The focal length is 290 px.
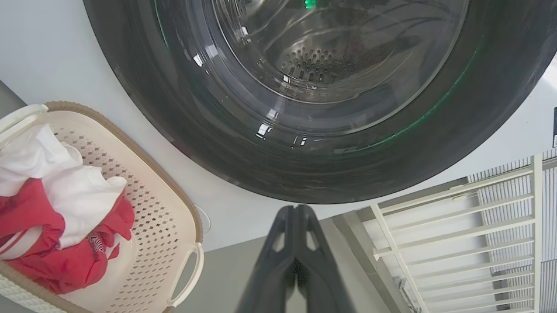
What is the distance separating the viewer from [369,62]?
0.41 m

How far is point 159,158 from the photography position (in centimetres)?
53.4

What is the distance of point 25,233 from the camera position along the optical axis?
0.35 meters

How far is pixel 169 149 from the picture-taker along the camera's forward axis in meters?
0.53

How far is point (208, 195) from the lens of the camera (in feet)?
1.92

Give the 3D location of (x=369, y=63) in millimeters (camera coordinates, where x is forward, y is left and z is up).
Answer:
(416, -133, 135)

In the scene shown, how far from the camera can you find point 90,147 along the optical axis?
0.45 meters

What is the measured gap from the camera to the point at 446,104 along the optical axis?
1.224ft

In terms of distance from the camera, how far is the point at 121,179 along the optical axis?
0.44 metres

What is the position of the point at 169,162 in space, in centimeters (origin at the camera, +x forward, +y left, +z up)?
(54.2, 20.2, -1.2)

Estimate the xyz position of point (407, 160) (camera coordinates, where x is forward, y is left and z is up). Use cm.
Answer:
(40.7, -19.1, -0.6)

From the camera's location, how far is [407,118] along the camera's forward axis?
1.301ft
